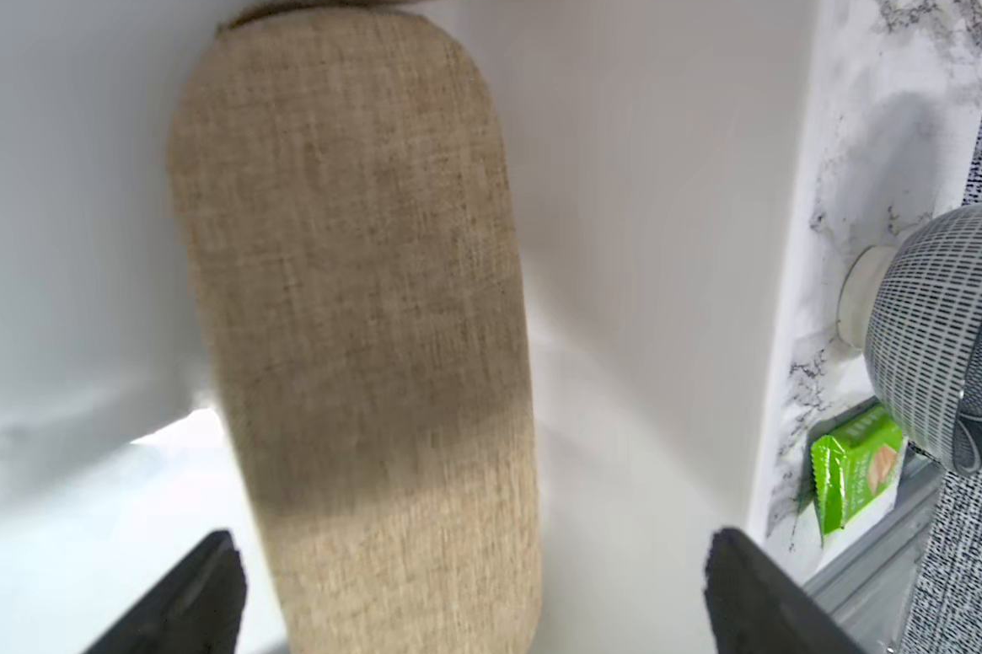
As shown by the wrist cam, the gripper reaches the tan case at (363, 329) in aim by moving up.
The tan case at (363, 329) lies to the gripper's left.
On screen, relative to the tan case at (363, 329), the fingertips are lower.
